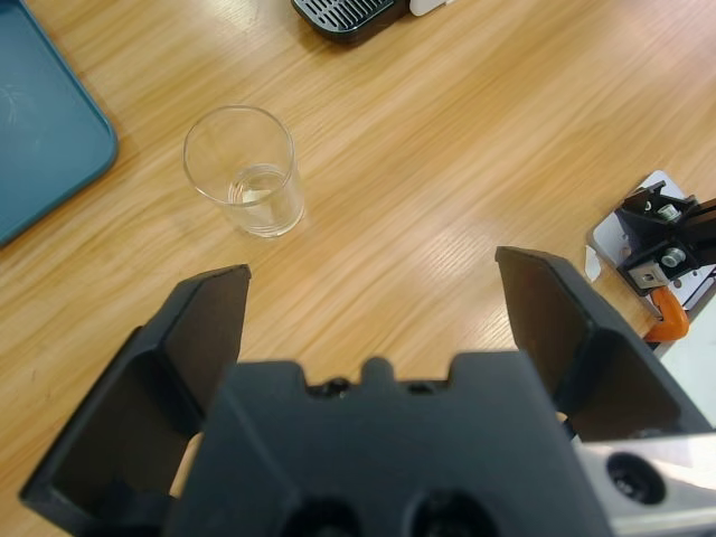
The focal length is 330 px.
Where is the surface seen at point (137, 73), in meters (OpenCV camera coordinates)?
(-0.214, -0.203, 0.306)

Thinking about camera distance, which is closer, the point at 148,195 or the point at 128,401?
the point at 128,401

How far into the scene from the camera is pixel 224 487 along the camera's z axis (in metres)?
0.042

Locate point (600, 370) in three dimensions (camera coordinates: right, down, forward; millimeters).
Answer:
(54, 19, 76)

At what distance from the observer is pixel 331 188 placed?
12.10 inches

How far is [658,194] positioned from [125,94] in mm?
496

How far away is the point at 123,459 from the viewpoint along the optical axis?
6.7 centimetres

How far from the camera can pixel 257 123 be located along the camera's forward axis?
0.258m

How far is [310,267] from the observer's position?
0.298 meters

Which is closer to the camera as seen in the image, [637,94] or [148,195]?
[148,195]

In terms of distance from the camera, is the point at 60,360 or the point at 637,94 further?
the point at 637,94

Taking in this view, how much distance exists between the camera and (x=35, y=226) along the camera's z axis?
0.282m

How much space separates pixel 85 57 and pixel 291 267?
28.3 cm

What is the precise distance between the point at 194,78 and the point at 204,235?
15.2 centimetres

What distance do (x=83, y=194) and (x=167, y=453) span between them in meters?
0.315

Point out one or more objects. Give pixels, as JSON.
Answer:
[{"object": "glass", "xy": [244, 171]}]

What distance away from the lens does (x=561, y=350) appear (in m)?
0.083

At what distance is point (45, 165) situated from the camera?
288 millimetres
